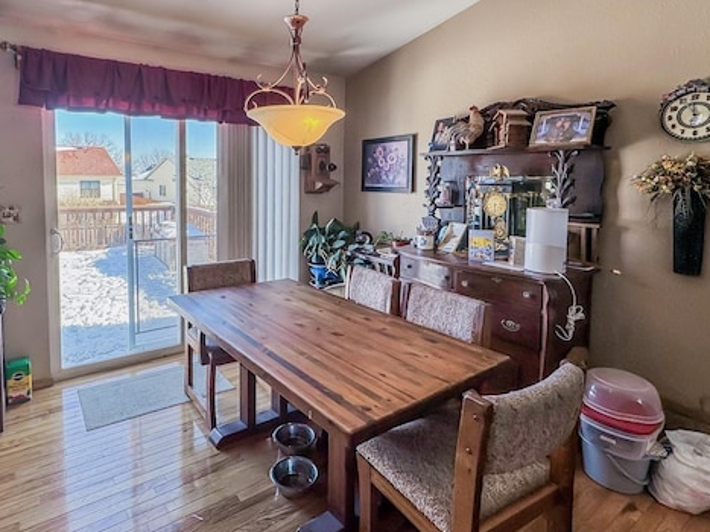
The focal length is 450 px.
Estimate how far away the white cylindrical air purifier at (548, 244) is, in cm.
244.6
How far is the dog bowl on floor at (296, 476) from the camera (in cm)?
208.8
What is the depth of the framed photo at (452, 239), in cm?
319.3
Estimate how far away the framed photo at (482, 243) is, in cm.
285.9
